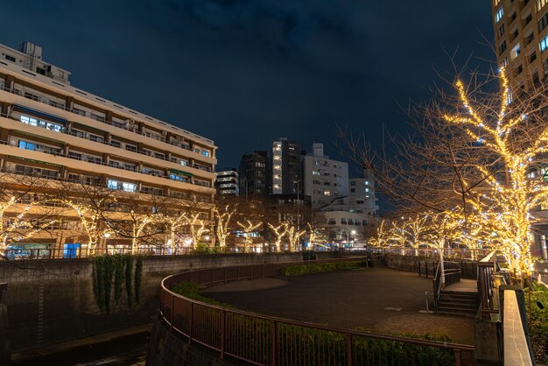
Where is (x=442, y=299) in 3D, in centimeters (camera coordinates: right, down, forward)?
(677, 466, 1404)

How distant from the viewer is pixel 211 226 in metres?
44.4

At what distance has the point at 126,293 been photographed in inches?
923

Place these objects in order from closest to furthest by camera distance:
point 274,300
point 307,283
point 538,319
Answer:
point 538,319, point 274,300, point 307,283

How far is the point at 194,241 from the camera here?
4091cm

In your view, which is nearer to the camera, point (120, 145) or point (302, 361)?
point (302, 361)

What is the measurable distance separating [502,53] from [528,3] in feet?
23.0

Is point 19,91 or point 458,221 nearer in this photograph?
point 458,221

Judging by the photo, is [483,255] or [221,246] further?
[221,246]

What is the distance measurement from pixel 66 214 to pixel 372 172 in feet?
119

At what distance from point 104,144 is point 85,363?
3173cm

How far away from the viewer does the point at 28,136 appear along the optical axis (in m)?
36.3

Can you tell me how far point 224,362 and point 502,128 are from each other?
33.0 ft

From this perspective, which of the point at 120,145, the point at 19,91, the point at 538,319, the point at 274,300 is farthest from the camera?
the point at 120,145

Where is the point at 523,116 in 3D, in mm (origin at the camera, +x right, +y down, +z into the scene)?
(6984, -1847, 9758)

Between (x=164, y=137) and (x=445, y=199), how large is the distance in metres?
49.1

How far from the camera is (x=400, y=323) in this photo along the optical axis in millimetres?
11594

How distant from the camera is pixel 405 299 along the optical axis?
16.2m

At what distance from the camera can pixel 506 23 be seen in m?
44.9

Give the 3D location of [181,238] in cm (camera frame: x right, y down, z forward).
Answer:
(-1156, 696, 4372)

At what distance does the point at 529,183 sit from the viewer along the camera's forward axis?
43.0ft

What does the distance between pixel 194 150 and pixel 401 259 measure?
128 ft

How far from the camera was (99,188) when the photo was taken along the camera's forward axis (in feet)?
115
